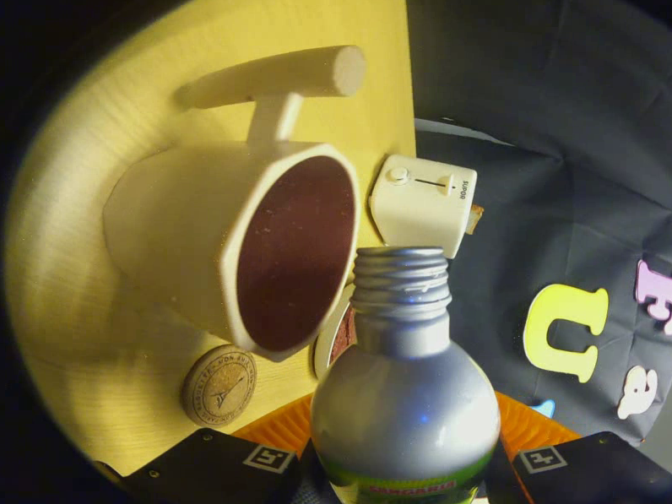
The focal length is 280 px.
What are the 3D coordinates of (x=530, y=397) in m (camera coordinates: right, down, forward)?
(0.494, 0.442, 0.498)

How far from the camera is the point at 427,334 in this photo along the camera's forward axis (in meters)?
0.073

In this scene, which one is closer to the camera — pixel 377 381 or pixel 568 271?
pixel 377 381

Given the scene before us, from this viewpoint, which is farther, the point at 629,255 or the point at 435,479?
the point at 629,255

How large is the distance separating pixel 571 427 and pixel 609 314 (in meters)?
0.433

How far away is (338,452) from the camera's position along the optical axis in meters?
0.066

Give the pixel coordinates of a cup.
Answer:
(236, 235)

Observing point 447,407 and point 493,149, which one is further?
point 493,149

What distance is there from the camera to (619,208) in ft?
1.982

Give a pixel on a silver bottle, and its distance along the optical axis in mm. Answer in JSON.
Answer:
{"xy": [404, 403], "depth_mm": 63}

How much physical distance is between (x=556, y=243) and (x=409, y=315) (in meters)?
0.844

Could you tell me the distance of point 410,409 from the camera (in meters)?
0.062

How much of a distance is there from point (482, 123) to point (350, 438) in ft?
3.201

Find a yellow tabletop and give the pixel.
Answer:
[64, 251]

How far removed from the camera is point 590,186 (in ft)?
2.171

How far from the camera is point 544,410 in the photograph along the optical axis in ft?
1.531

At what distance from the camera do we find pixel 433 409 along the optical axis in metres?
0.061

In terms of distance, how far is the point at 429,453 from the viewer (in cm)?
5.4

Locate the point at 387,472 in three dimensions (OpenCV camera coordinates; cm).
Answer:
(1.0, 7.3, 5.5)

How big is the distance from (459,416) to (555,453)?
1.56 inches
